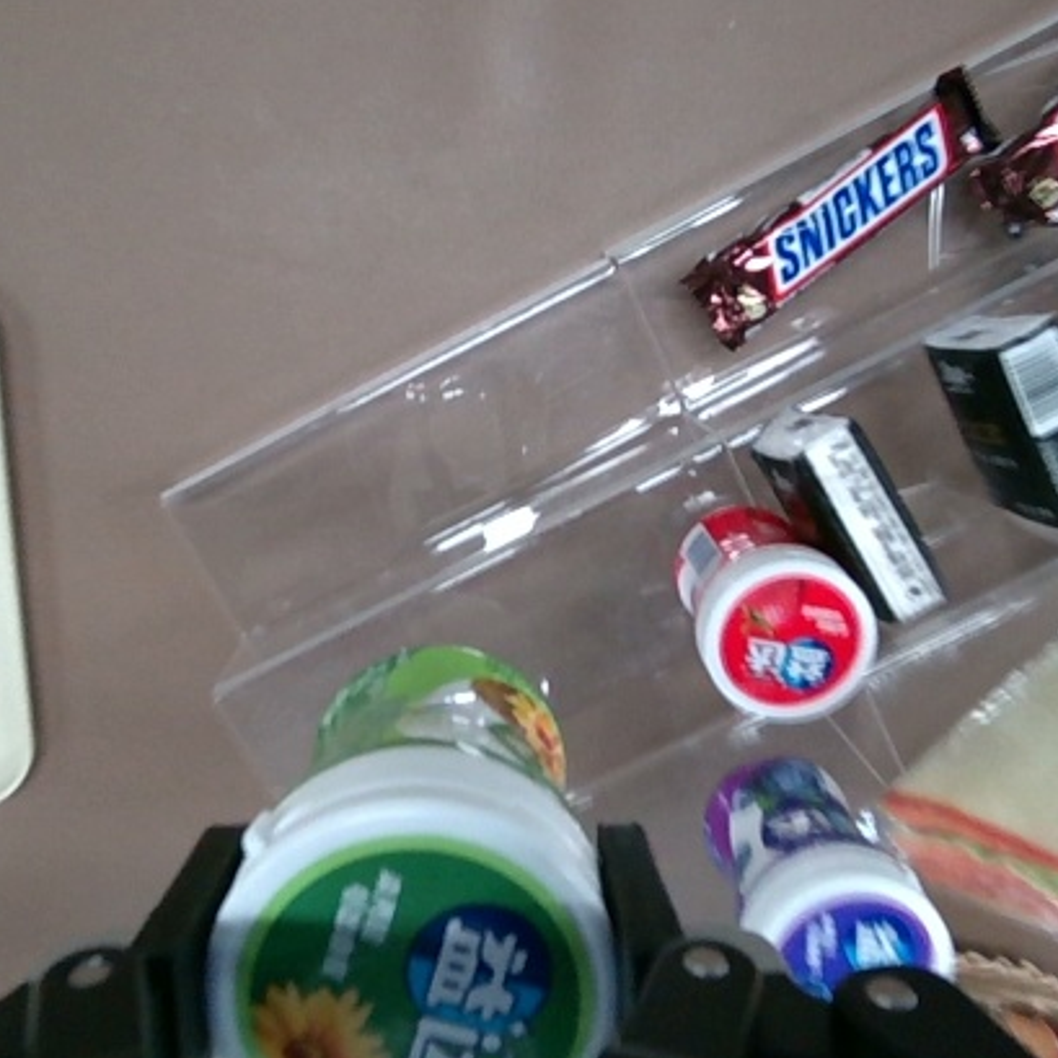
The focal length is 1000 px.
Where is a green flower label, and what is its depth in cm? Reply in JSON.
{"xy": [417, 984], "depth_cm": 12.3}
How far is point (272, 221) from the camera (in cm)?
46.0
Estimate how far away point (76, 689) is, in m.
0.501
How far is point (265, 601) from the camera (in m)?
0.492
